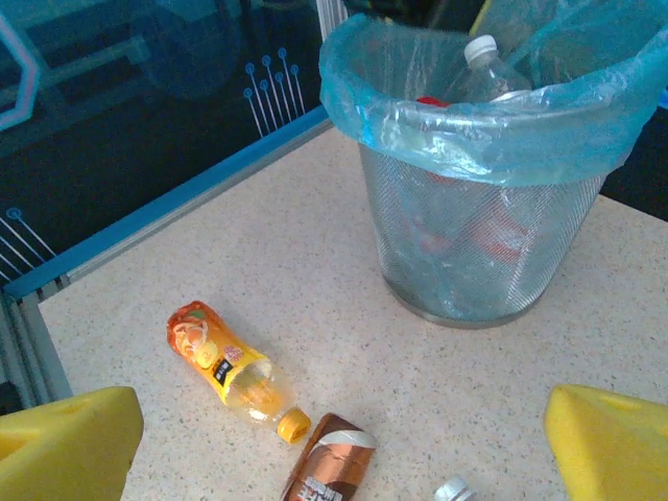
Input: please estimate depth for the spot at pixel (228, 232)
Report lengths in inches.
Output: ~25.3 inches.
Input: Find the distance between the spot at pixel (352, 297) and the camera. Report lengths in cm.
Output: ~52.6 centimetres.
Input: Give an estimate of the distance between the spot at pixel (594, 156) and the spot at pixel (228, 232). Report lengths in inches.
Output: ~19.9 inches.
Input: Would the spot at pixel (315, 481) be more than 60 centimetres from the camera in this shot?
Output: No.
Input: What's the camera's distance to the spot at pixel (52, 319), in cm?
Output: ~57.3 centimetres.
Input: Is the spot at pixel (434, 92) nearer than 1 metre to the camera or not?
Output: Yes.
